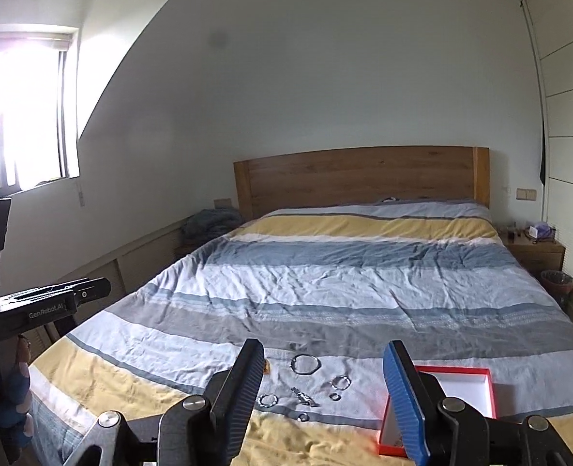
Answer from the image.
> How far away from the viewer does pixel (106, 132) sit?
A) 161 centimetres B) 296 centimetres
A
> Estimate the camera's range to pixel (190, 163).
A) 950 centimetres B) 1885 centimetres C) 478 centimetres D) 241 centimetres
D
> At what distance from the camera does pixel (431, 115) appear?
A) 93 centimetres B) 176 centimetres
B
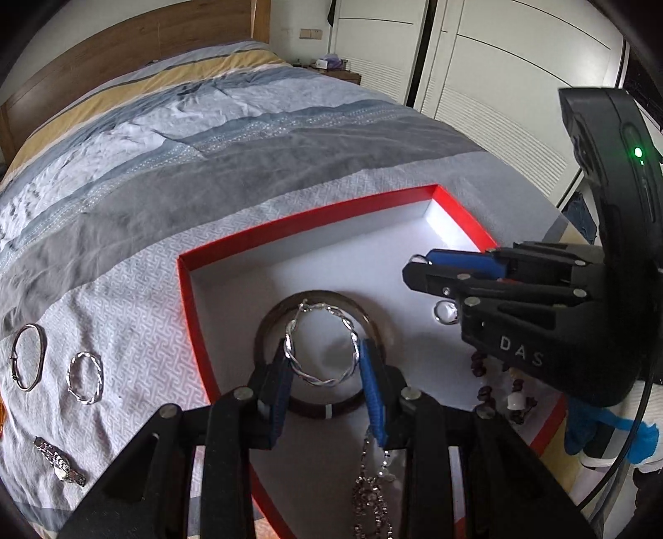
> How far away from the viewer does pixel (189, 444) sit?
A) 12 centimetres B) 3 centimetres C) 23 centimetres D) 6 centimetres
D
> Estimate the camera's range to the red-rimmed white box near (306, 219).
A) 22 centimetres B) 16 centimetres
B
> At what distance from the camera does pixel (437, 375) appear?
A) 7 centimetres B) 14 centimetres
B
